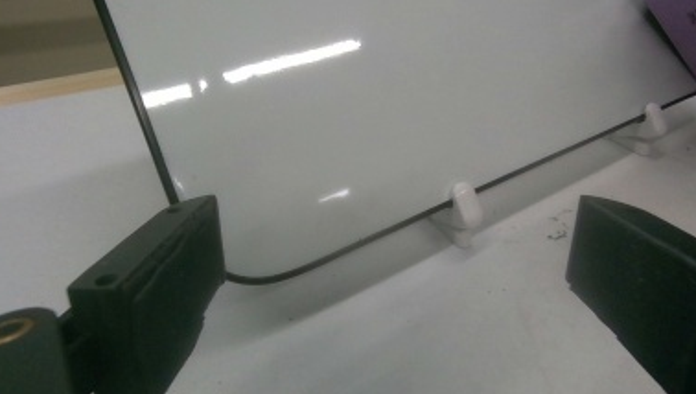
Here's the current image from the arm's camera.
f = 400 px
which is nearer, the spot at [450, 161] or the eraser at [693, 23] The spot at [450, 161]
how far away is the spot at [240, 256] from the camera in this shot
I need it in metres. 0.159 metres
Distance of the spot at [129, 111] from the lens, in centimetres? 31.3 centimetres
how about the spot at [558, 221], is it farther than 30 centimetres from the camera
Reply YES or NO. NO
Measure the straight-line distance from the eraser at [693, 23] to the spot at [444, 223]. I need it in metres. 0.221 metres
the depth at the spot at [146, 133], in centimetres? 14.9 centimetres
